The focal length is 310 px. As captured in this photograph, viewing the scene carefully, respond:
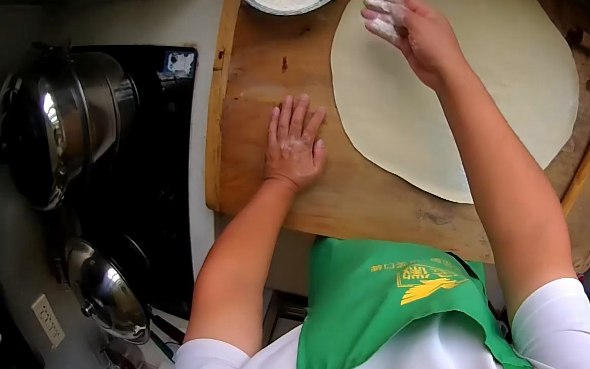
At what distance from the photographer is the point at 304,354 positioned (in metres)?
0.263

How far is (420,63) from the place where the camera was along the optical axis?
0.337m

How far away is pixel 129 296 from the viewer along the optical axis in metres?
0.650

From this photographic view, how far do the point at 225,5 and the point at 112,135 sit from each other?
0.323m

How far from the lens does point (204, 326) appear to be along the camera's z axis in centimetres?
31.5

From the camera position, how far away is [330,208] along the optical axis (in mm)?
591

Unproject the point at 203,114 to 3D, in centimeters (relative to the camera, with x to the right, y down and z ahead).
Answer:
(-20.0, -14.6, 64.2)

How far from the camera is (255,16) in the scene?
1.606 feet

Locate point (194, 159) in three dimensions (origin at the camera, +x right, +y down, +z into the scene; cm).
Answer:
(-22.7, -5.4, 68.0)

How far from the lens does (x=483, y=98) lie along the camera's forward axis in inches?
11.82

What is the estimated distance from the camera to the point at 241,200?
65.2cm

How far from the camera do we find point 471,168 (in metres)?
0.329

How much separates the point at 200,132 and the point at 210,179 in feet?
0.351

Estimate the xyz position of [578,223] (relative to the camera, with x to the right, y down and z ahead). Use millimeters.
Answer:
(627, 94, 482)

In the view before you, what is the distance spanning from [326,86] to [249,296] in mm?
354

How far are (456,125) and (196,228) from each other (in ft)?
2.073
